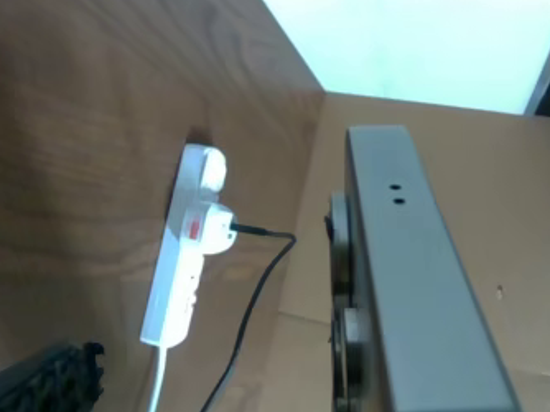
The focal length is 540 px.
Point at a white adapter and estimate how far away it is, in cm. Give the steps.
Position in the image: (196, 233)
Edges: (174, 344), (218, 150)
Size in the image = sqrt((218 - 174)**2 + (344 - 150)**2) = 199 px
Physical size ~ 21.0 cm
Distance from the camera = focal length * physical size / size in the image = 540 * 21.0 / 199 = 57.0 cm
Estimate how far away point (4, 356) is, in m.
0.368
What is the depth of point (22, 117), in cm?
35.0
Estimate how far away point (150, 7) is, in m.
0.465
